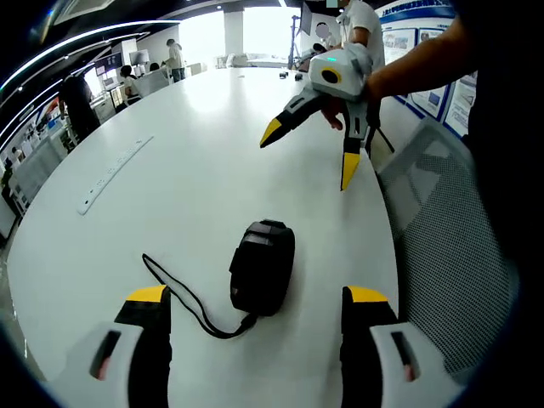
The depth gap between the tape measure at [264, 266] and the farther spot at pixel [200, 230] is one hundred five millimetres.
Of the spot at pixel [223, 209] and the spot at pixel [403, 116], nearest the camera position is the spot at pixel [223, 209].
The depth of the spot at pixel [247, 57] is three thousand seven hundred six millimetres.
Ranking the spot at pixel [158, 164] and the spot at pixel [325, 314] by depth, the farther comes out as the spot at pixel [158, 164].
